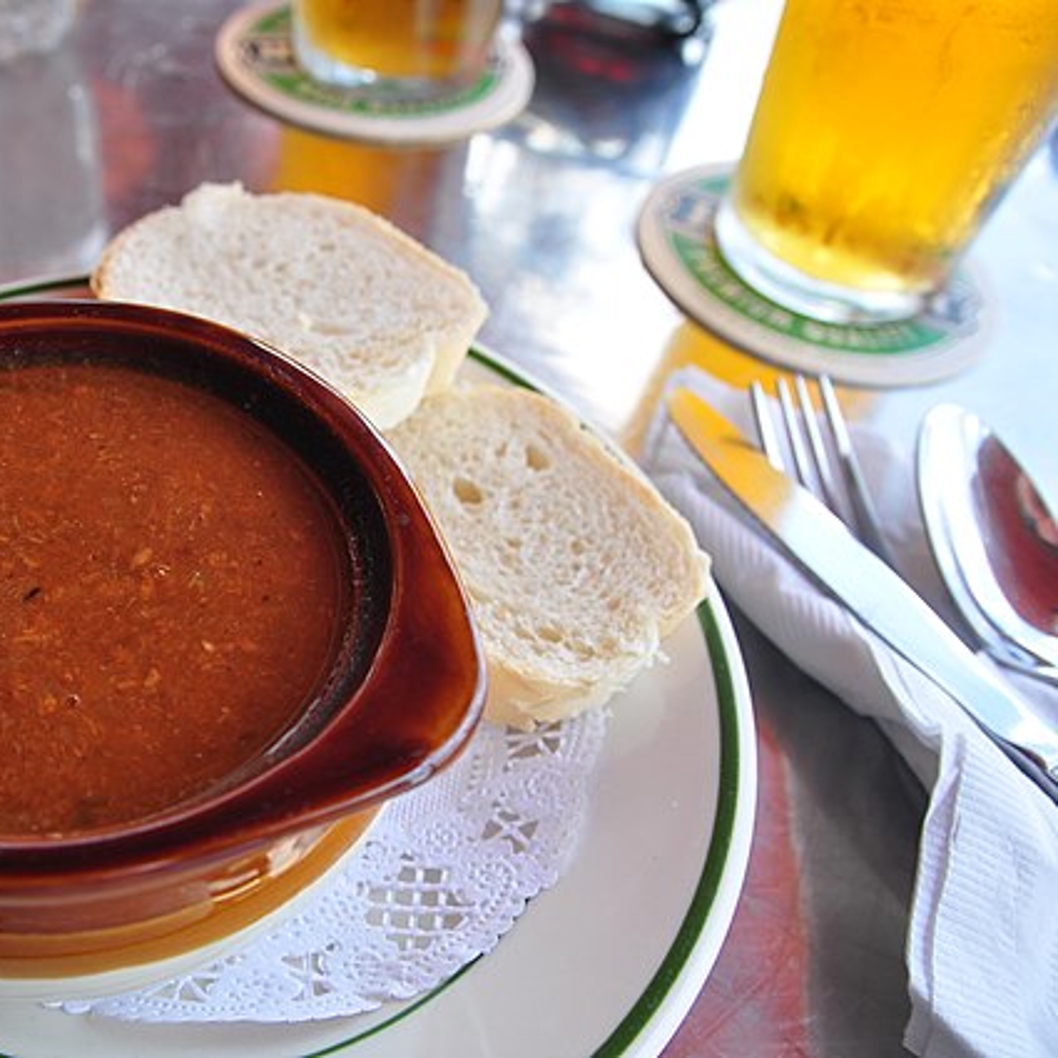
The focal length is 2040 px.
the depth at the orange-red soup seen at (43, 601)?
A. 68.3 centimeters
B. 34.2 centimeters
B.

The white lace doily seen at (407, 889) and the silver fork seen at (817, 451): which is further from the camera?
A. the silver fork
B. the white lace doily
A.

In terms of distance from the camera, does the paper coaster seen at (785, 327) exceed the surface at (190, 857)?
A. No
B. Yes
B.

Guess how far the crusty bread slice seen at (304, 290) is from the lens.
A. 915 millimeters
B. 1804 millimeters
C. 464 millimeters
C.

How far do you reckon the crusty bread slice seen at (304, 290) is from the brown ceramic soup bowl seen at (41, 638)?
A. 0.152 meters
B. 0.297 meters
A.

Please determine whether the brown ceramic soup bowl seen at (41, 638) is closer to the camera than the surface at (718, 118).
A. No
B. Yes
B.

